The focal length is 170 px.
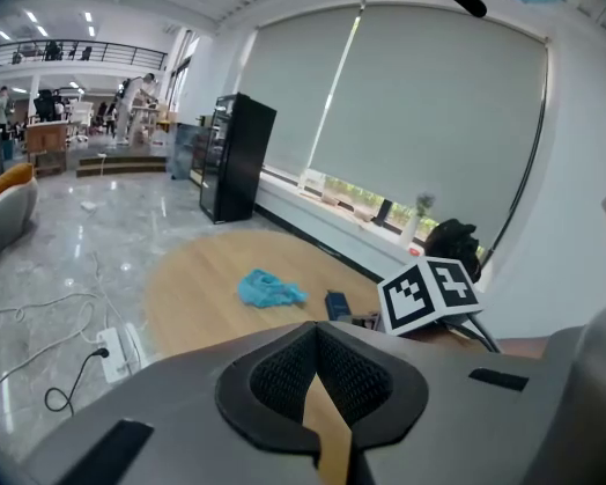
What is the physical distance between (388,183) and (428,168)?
0.323 meters

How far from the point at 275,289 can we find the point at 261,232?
0.951 feet

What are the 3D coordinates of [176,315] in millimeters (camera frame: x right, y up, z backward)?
(-206, -120, -240)

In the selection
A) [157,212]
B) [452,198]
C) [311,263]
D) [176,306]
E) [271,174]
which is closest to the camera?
[176,306]

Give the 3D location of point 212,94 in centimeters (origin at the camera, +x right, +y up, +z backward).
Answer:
(-145.2, 229.3, -204.5)

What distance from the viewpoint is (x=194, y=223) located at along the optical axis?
4.298 ft

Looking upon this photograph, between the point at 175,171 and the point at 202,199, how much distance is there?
46.71 inches

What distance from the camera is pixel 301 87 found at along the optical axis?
4.677 ft

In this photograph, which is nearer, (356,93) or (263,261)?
(263,261)

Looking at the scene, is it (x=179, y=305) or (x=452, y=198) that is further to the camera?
(x=452, y=198)

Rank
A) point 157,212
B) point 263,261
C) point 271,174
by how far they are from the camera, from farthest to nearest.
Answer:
point 271,174
point 157,212
point 263,261

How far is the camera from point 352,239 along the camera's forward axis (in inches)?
50.80

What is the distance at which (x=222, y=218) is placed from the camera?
1.430 meters

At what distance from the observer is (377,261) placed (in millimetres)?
1209

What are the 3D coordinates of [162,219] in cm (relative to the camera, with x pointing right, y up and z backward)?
(-114.9, 17.8, -120.9)

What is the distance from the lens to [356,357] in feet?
0.247

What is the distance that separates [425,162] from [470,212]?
0.482 m

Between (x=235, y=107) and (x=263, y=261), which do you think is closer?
(x=263, y=261)

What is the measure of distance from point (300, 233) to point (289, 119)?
1212 millimetres

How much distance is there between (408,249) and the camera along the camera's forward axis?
1.067m

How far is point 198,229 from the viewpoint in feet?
4.119

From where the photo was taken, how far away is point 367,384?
0.068 m

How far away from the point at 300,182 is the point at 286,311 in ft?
5.025
